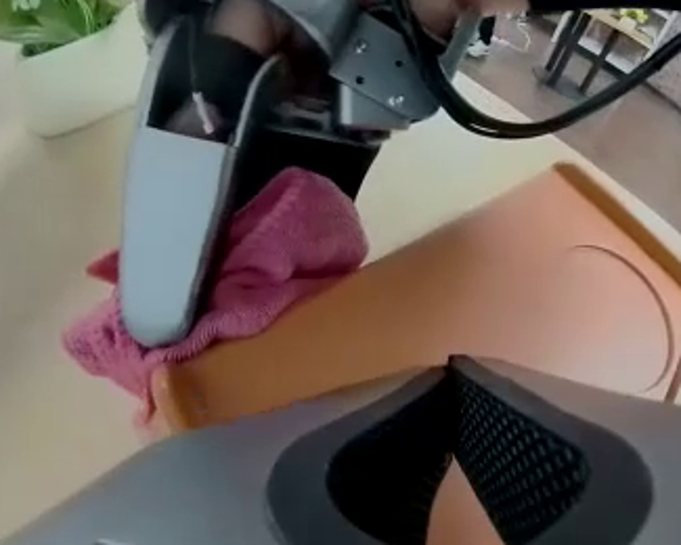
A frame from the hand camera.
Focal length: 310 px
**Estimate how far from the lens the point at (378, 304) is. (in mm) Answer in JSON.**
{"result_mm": 122}

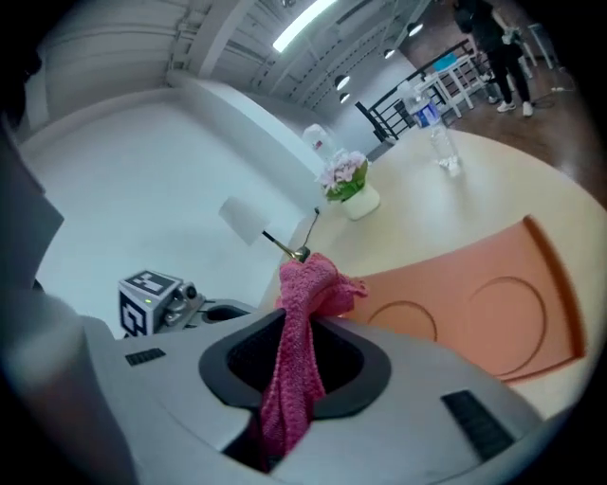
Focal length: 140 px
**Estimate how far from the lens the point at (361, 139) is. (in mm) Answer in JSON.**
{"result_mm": 3843}

